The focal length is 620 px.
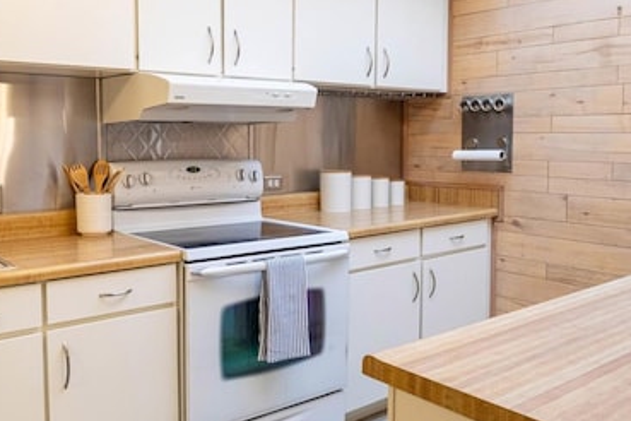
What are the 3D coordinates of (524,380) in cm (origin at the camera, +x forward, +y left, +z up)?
(95, -31, -25)

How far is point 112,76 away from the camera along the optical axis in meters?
2.40

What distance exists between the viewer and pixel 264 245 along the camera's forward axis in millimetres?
2256

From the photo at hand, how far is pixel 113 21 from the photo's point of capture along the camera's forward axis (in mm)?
2135

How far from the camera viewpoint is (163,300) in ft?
6.75

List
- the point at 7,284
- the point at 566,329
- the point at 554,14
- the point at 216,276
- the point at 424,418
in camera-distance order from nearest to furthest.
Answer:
the point at 424,418, the point at 566,329, the point at 7,284, the point at 216,276, the point at 554,14

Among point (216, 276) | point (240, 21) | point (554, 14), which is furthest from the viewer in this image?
point (554, 14)

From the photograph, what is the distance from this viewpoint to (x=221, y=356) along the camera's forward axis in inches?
85.6

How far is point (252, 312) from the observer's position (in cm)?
223

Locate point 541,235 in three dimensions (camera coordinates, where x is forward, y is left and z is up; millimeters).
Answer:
(3114, -1098, -118)

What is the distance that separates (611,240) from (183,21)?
2092 millimetres

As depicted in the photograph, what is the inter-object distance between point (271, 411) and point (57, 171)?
49.1 inches

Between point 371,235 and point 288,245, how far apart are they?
1.63 feet

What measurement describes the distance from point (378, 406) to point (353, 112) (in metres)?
1.54

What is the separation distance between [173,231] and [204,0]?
960mm

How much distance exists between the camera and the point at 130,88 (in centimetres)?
230

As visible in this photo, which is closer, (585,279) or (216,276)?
(216,276)

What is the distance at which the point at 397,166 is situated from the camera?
3688mm

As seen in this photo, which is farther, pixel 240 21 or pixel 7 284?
pixel 240 21

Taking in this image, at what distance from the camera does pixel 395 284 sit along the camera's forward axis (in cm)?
282

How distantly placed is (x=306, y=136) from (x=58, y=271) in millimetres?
1697

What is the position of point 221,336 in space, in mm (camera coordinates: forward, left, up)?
(2165, 333, -438)

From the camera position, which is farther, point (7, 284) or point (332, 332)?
point (332, 332)
